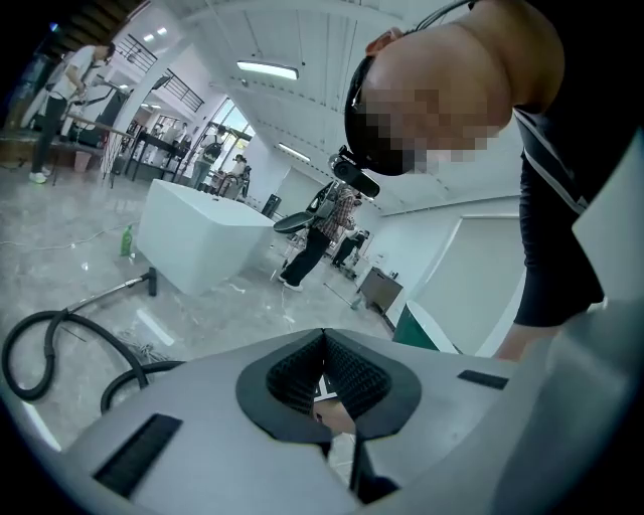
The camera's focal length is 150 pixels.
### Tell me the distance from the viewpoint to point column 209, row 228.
0.76 meters

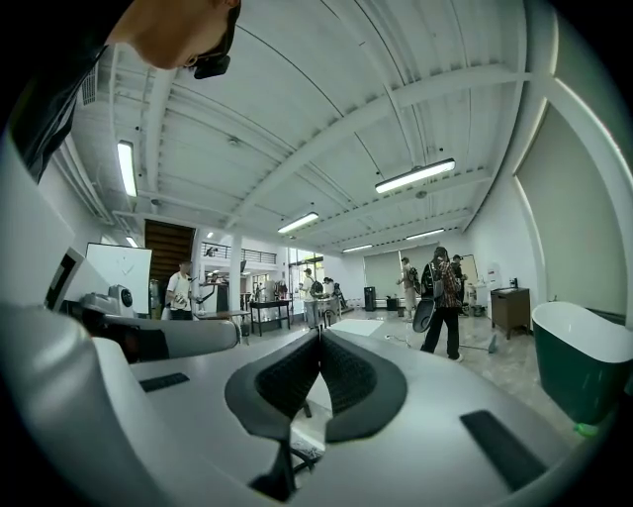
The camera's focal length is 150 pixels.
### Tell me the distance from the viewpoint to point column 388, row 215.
3.70 meters

